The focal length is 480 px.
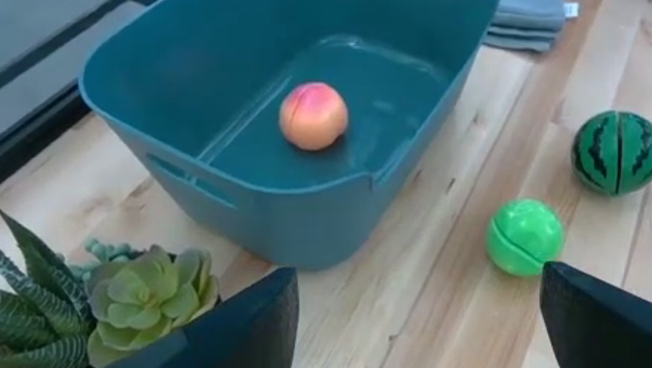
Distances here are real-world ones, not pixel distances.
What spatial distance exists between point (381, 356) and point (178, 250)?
0.163 m

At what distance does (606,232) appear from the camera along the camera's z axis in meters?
0.339

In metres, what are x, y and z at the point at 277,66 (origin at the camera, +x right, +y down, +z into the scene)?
(-0.043, -0.107, 0.448)

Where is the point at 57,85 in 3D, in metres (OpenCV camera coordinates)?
(-0.881, -0.323, 1.680)

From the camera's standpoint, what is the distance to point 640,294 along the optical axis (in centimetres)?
30.7

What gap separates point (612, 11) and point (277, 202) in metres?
0.481

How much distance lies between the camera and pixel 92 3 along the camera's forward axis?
77.47 inches

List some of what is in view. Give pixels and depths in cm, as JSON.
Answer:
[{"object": "tub", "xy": [193, 140], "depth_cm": 38.5}]

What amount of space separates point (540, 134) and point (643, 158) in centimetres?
9.5

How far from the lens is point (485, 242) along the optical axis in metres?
0.340

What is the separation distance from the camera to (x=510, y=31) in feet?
1.581

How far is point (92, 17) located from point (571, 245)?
201.0cm

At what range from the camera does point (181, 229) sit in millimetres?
364

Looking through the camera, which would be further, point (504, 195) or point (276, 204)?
point (504, 195)

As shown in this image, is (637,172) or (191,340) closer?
(191,340)

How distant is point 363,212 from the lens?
28.2cm

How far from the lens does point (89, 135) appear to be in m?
0.428

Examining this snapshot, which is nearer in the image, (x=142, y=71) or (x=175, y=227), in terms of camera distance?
(x=142, y=71)
